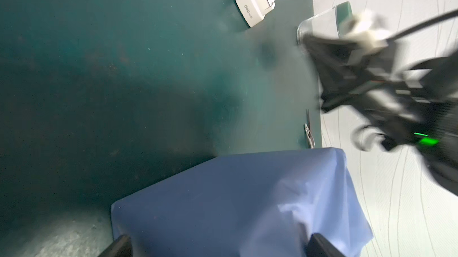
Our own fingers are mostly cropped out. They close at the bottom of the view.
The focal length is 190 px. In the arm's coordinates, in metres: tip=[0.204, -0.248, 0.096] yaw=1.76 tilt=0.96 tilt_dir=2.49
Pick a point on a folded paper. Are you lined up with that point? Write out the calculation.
Folded paper: pixel (229, 205)
Where the gripper would land if it went straight down: (216, 248)
Offset right in the picture: about 0.013 m
Offset up in the picture: about 0.018 m
Picture right, in the arm's axes = (cos(yaw), sin(yaw)) = (cos(1.76), sin(1.76)) = (-0.188, 0.982)
Picture up, in the arm's axes = (-sin(yaw), cos(yaw)) = (-0.982, -0.188)
Move = offset right * picture right + offset up * picture up = 0.013 * (-0.188, 0.982) + 0.018 * (-0.982, -0.188) = (-0.020, 0.009) m
New position = tip + move = (0.204, -0.248) + (-0.020, 0.009) = (0.184, -0.239) m
Distance to move = sqrt((-0.020)^2 + 0.009^2) = 0.022 m
Lined up (within 0.02 m)? 0.022 >= 0.02, so no
